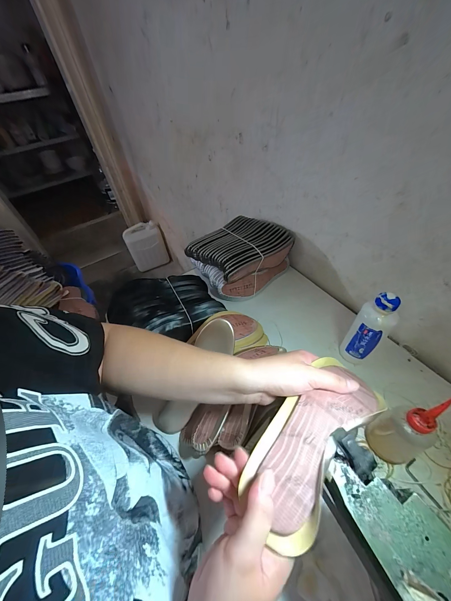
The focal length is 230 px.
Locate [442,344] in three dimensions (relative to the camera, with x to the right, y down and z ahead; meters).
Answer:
(0.392, 0.079, 0.423)

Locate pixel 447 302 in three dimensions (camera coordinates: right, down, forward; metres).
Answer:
(0.366, 0.003, 0.386)

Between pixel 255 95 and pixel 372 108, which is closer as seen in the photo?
pixel 372 108

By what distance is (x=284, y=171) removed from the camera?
543 millimetres

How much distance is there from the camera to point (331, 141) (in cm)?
41.4

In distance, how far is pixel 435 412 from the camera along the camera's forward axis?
0.937 ft

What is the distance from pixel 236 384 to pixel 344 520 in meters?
0.153

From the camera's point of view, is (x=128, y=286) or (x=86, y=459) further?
(x=128, y=286)

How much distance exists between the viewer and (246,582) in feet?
0.549

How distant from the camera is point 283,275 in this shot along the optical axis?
651 millimetres

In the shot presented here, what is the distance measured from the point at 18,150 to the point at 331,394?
9.291 feet

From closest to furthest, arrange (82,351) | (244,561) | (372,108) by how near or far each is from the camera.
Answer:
(244,561)
(82,351)
(372,108)

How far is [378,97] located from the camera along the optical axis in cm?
33.0

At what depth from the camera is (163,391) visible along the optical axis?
29.9 centimetres

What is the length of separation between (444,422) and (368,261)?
0.304 meters

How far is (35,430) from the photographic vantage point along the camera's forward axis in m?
0.175

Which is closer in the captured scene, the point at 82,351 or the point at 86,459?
the point at 86,459

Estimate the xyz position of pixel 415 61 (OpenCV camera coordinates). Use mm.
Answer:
(228, -287, 282)

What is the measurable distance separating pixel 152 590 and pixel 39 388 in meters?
0.188

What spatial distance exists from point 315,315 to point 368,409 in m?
0.374

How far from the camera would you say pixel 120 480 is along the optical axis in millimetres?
212

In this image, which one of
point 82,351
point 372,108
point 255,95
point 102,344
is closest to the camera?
point 82,351

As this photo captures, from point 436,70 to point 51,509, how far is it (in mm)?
554
